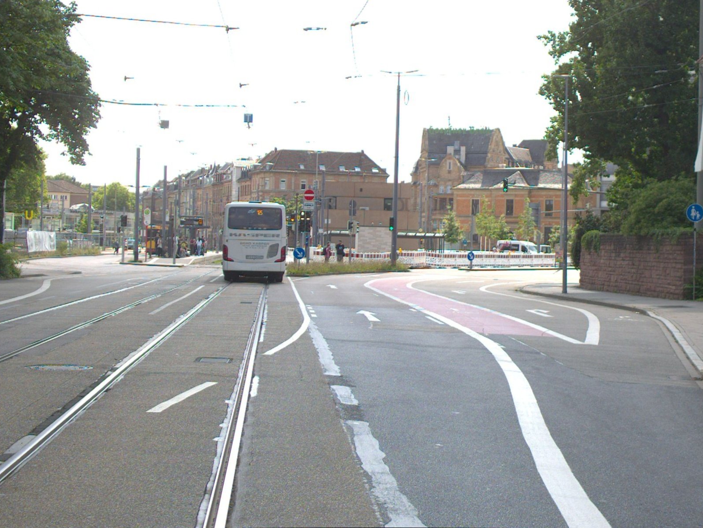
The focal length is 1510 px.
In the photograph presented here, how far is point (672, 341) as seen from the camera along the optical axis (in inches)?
1154

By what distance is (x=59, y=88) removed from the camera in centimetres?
5167

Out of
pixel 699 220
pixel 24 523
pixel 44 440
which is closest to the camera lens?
pixel 24 523

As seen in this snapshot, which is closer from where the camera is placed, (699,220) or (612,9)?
(699,220)

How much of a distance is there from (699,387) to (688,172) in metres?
40.0

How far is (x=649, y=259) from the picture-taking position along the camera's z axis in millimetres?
56991

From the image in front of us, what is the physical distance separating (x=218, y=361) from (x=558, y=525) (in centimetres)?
1071

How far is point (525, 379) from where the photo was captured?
61.8ft

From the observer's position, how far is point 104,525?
8.09 m

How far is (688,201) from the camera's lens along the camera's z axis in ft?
181

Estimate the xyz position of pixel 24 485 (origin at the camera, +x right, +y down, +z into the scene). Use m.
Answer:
(-2.04, 1.37, 9.43)

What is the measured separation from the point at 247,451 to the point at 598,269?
56.9 metres

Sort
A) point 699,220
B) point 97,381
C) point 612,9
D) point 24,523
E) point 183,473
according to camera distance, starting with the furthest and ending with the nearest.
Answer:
point 612,9
point 699,220
point 97,381
point 183,473
point 24,523

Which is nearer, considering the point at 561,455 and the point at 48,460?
the point at 48,460

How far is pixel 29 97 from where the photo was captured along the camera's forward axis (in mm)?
50322

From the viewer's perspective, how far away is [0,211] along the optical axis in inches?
2384

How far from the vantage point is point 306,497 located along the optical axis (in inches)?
360

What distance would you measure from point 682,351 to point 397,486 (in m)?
18.0

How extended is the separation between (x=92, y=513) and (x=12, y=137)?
170 feet

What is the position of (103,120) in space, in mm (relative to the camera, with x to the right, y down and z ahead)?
(-10159, -5833, 61677)

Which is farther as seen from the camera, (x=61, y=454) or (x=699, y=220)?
(x=699, y=220)

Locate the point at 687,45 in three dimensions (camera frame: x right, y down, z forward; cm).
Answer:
(1367, -883, 6112)

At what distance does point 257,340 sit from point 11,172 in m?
40.0
